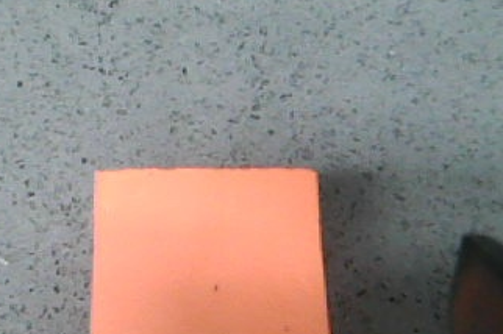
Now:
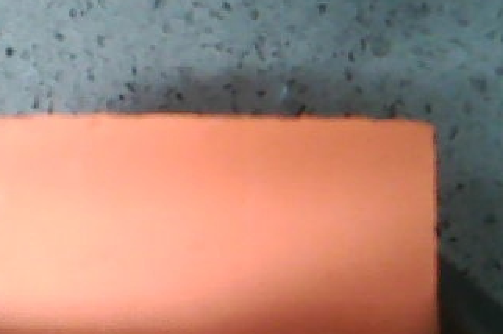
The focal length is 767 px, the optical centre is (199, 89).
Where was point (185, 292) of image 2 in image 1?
[188, 249]
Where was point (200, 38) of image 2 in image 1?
[198, 150]
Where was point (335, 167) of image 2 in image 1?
[261, 191]
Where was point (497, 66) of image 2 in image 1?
[378, 165]
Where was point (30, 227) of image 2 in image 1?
[114, 219]
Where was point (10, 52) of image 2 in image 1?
[84, 160]
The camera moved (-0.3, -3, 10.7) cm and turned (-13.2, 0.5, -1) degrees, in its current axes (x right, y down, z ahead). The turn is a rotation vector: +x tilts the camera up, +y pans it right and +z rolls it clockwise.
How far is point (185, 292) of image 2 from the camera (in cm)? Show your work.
Same point in image 1: (188, 249)
Lens distortion: small
Without the rotation = (188, 249) rotated by (13.2, -0.5, 1) degrees = (180, 70)
Disparity in y = 70 - 292 = -222 px
Pixels from centre = 70 - 89 = -19 px
Depth = (focal length * move down - pixels from centre * move ahead) / disparity = (767 * (-3) - (-19) * 10.7) / (-222) = (-2301 - (-203.3)) / (-222) = -2097.7 / (-222) = 9.4 cm
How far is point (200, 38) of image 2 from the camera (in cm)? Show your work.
Same point in image 1: (198, 150)
Lens distortion: small
Without the rotation = (198, 150) rotated by (13.2, -0.5, 1) degrees = (192, -28)
Disparity in y = -28 - 38 = -66 px
Pixels from centre = -28 - 89 = -117 px
Depth = (focal length * move down - pixels from centre * move ahead) / disparity = (767 * (-3) - (-117) * 10.7) / (-66) = (-2301 - (-1251.9)) / (-66) = -1049.1 / (-66) = 15.9 cm
